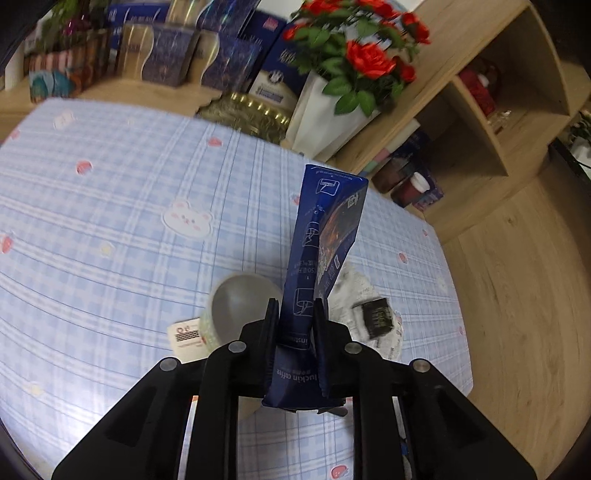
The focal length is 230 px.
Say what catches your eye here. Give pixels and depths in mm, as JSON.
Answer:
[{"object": "flattened dark blue coffee box", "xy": [325, 236], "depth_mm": 117}, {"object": "blister card", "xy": [369, 314], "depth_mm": 279}, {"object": "cup", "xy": [236, 307], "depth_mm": 205}]

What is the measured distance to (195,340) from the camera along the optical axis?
18.6 cm

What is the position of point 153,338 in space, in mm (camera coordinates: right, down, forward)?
(-135, 91, 176)

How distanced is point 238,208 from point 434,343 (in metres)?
0.47

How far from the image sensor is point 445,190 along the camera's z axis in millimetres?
659

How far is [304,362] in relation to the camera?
0.303ft

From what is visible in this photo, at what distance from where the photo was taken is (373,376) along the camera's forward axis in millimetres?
58

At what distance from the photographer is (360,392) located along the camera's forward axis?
0.173 ft

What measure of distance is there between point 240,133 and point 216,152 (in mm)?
90

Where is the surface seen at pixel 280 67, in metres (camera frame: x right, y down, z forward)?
(-0.037, -0.492, 0.487)

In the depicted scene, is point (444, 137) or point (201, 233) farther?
point (444, 137)

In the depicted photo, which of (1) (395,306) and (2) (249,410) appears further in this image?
(1) (395,306)

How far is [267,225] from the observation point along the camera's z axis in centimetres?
31.6

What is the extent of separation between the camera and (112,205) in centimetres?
20.9

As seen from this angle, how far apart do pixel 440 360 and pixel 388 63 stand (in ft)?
1.89

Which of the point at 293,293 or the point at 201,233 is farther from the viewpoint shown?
the point at 201,233

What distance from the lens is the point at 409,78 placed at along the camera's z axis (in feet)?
1.05

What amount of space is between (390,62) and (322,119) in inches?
7.42
